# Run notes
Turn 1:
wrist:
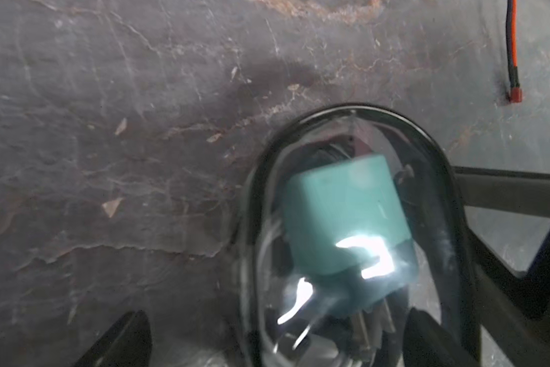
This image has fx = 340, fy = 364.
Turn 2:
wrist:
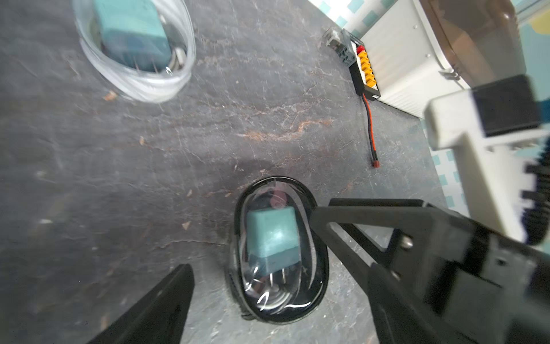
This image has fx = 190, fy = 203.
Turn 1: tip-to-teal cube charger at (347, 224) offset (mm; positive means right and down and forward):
23, -20, 19
